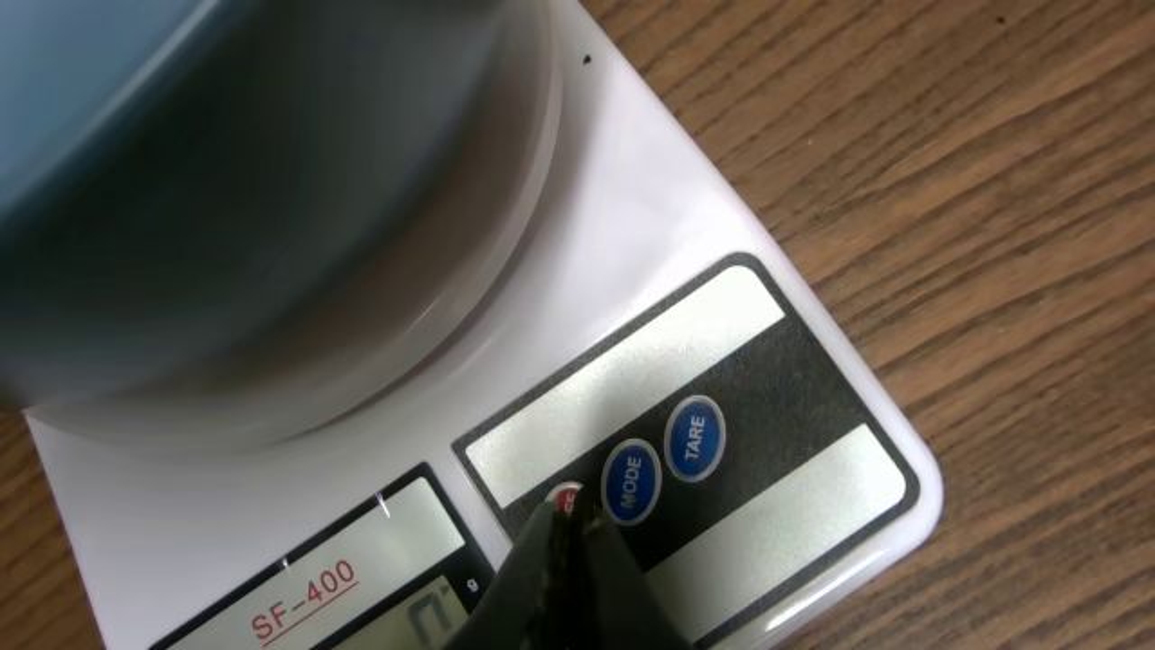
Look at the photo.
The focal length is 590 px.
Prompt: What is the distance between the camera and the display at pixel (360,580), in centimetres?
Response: 11.0cm

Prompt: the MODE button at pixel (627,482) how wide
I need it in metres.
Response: 0.011m

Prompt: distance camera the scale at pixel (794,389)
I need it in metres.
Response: 0.108m

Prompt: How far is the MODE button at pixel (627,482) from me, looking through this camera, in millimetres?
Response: 108mm

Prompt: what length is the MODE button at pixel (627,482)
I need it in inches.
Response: 0.6in

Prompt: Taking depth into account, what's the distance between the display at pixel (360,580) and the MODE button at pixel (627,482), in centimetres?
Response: 5.4cm

